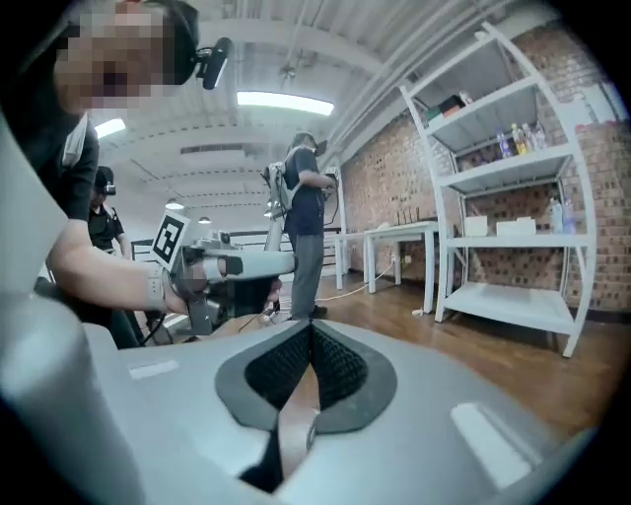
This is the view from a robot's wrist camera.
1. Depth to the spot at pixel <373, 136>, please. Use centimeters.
I'd estimate 201.1 cm.
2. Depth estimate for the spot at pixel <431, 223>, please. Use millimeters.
Looks like 986 mm.
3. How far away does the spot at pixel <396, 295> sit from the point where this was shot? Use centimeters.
Depth: 151.3 cm.
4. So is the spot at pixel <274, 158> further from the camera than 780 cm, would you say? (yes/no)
No
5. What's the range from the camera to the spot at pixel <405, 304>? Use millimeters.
Maybe 1264 mm.
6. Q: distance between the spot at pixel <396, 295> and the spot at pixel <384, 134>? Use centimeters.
Around 227.6 cm.
